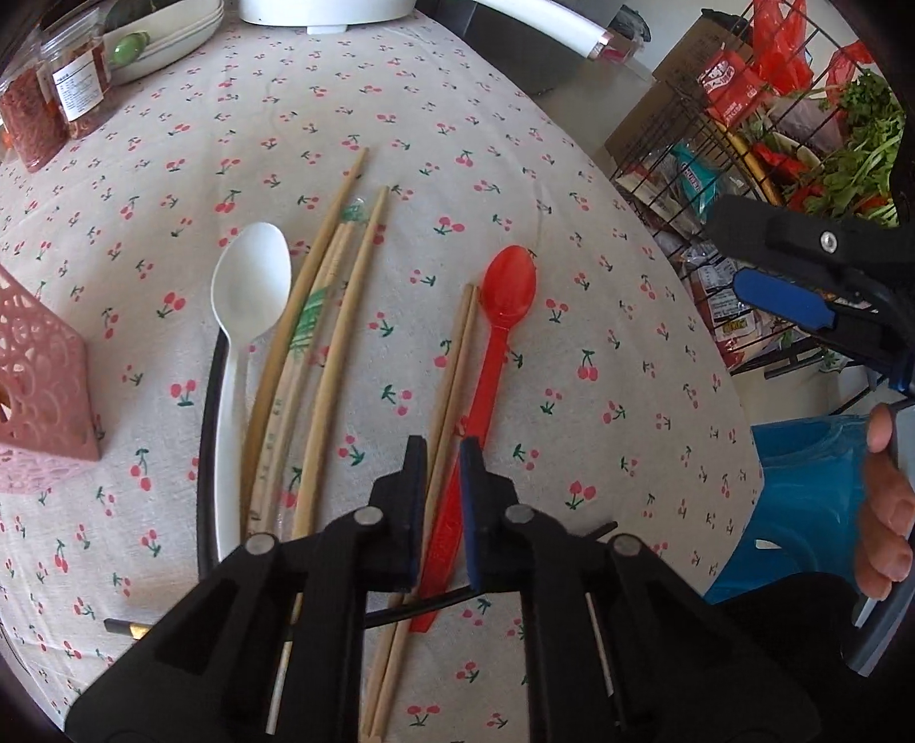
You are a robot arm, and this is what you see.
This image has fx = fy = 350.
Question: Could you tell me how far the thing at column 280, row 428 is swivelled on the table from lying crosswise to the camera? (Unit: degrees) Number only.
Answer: 81

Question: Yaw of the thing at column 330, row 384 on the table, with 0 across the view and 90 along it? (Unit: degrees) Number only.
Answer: 82

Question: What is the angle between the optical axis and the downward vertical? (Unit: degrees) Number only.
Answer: 24

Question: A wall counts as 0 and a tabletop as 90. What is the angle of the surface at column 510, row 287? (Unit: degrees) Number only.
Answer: 75

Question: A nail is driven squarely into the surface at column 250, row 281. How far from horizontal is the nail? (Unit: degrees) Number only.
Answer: 62

